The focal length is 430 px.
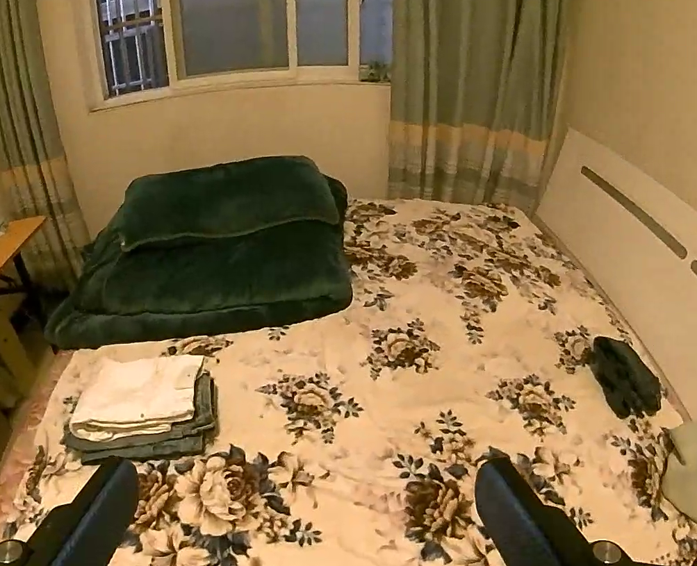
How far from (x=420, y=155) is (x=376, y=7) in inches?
28.85

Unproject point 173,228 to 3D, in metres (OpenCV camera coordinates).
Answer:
(-0.502, -0.167, 1.171)

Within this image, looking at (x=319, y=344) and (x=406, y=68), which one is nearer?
(x=319, y=344)

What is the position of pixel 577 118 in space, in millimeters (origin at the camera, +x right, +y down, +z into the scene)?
(1063, -783, 1680)

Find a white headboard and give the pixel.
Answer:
[691, 285]

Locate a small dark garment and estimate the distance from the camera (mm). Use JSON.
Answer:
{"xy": [625, 375], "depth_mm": 954}

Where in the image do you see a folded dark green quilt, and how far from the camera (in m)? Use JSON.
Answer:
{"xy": [212, 250], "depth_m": 1.180}

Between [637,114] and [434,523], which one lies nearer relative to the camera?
[434,523]

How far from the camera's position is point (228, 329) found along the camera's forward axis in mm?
1104

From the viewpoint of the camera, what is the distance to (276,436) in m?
0.84

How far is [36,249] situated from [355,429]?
1.98 meters

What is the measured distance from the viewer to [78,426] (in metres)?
0.69

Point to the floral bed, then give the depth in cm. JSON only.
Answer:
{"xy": [379, 424], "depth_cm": 88.3}

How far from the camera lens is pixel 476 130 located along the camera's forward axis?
1.82 metres

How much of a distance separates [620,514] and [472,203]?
1563mm

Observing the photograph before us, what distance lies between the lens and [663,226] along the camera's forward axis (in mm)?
1177

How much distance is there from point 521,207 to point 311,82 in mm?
1134

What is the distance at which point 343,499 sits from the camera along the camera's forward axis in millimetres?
726

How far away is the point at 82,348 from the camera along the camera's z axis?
41.49 inches

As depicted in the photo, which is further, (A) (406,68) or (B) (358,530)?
(A) (406,68)

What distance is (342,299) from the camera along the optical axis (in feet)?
3.94
